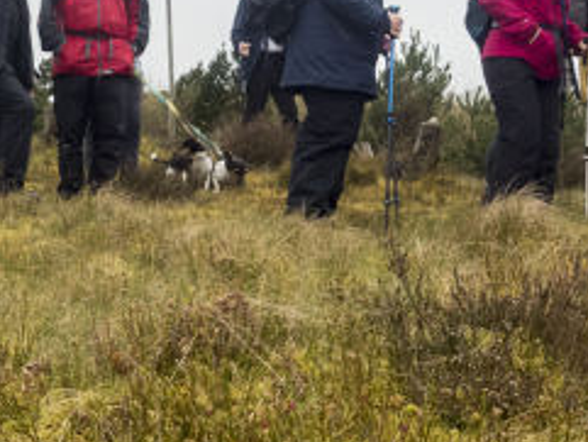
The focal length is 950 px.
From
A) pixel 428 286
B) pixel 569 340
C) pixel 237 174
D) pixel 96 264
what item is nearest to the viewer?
pixel 569 340

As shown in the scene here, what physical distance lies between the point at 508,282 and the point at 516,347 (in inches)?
23.1

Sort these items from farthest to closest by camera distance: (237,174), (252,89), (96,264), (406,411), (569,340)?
(252,89) > (237,174) > (96,264) > (569,340) > (406,411)

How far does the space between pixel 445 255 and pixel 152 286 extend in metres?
1.51

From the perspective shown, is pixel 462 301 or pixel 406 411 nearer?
pixel 406 411

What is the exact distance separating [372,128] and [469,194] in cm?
321

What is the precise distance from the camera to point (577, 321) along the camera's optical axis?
109 inches

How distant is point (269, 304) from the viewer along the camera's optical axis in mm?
3082

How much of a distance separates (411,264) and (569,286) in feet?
3.42

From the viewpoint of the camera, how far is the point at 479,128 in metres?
11.8

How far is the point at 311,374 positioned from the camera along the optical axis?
2376 mm

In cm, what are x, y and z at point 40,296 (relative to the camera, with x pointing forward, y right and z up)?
(346, -95, -28)

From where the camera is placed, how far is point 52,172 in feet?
33.9

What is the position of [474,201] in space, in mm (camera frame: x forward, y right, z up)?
(8945, 1611, 185)

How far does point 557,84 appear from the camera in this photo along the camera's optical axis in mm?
6184

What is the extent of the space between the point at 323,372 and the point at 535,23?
393cm

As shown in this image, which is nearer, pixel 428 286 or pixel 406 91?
pixel 428 286

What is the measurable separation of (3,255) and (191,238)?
92 centimetres

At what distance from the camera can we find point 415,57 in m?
14.4

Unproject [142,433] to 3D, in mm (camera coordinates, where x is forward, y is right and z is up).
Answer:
(1996, -324, -449)

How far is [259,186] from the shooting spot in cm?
972

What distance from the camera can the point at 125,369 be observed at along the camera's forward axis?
101 inches
